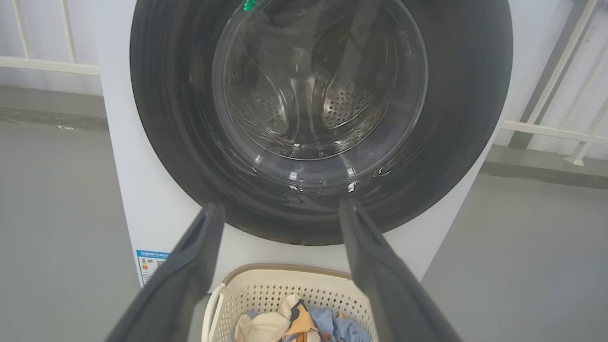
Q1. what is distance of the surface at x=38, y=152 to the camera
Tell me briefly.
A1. That's 0.974 m.

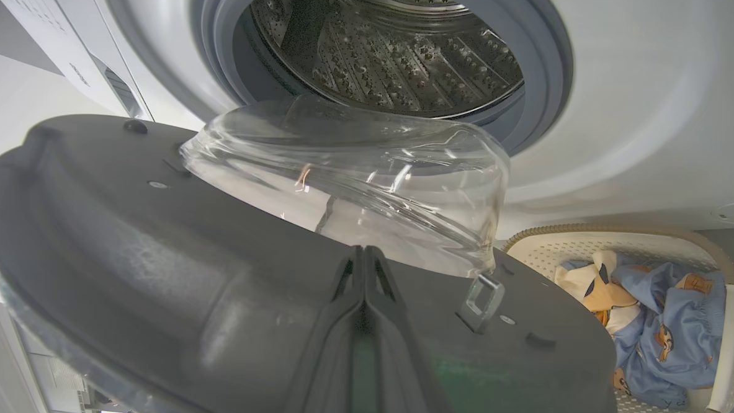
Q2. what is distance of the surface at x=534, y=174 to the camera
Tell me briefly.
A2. That's 0.389 m.

